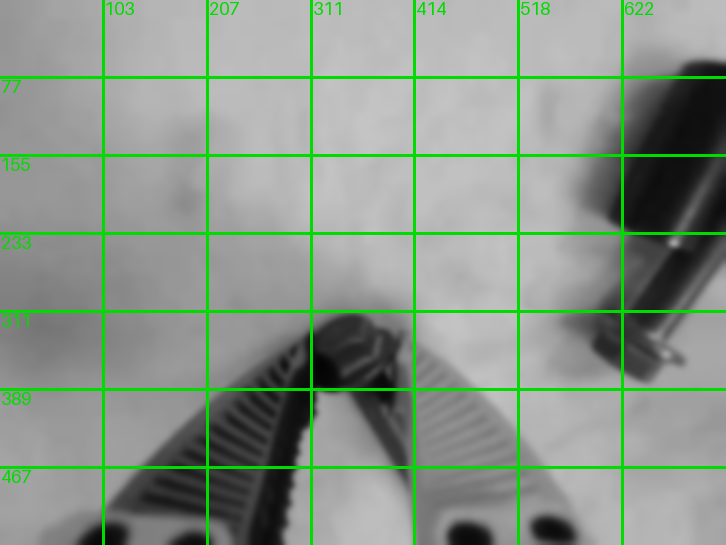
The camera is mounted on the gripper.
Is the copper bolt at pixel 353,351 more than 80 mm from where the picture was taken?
yes
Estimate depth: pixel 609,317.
115 mm
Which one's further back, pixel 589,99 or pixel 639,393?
pixel 639,393
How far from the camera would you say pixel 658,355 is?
108 mm
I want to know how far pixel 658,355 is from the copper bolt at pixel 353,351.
64 mm
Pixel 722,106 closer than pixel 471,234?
yes
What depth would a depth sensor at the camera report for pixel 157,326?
125 mm
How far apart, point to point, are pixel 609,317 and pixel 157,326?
106 mm
